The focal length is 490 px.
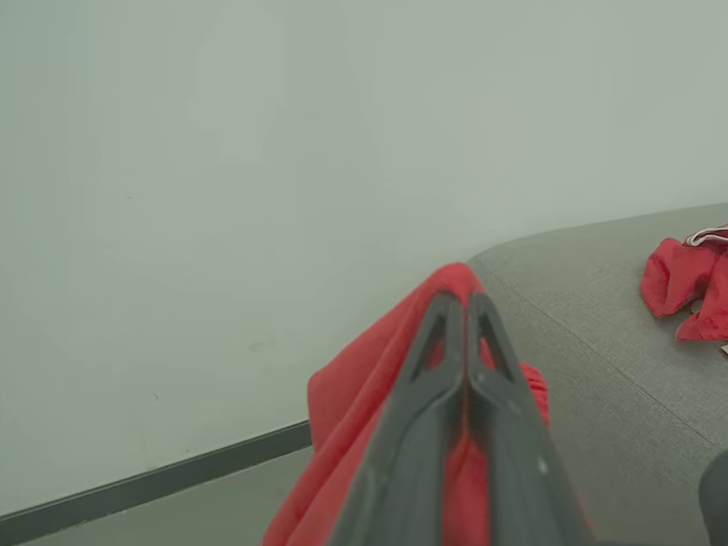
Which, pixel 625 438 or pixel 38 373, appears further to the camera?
pixel 38 373

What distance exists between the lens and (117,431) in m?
0.651

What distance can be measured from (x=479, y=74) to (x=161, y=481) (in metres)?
0.691

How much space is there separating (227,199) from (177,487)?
1.355 ft

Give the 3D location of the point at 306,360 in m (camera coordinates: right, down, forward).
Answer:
(-0.078, 0.124, 0.721)

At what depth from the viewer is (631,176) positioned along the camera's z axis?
0.829 meters

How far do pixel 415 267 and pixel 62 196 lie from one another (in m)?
0.419

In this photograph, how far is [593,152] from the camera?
30.29 inches

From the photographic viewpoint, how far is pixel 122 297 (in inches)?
23.02

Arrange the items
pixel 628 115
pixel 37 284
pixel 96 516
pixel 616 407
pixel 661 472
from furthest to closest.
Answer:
pixel 628 115 > pixel 96 516 > pixel 37 284 > pixel 616 407 > pixel 661 472

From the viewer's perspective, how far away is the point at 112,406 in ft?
2.081

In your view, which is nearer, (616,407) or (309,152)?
(616,407)

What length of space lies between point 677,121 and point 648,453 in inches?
26.70

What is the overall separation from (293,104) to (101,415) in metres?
0.430

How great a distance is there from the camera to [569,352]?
502 mm

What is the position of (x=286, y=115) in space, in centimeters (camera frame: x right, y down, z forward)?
(-8.2, -17.4, 56.8)

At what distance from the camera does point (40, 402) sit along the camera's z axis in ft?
1.960

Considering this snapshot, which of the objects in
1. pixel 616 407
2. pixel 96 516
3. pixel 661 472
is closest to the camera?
pixel 661 472

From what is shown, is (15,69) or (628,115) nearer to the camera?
(15,69)

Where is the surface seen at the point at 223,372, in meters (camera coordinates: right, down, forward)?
(-0.179, 0.130, 0.677)

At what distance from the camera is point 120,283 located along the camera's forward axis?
0.577 m

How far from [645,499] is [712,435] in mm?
88

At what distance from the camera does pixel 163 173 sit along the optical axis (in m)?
0.548
